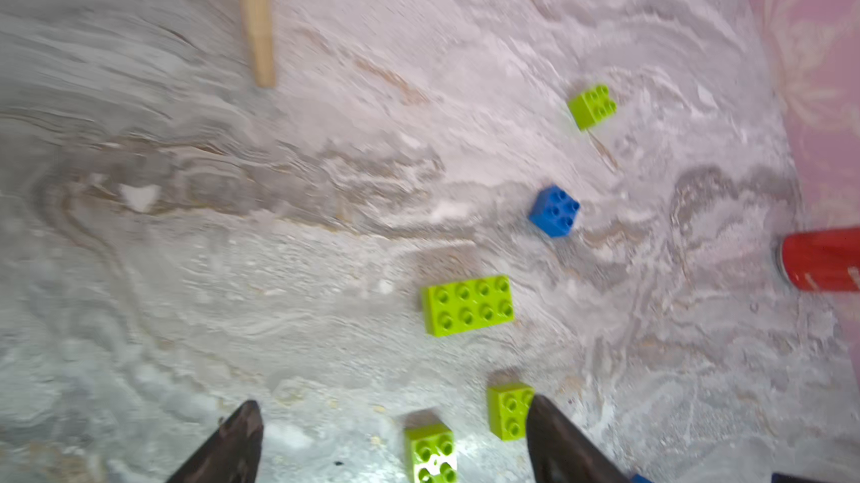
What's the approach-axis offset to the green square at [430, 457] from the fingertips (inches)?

Estimated 3.0 inches.

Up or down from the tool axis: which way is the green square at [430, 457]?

Shift down.

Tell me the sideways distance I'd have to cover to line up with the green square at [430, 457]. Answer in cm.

My estimate is 2.3 centimetres to the right.

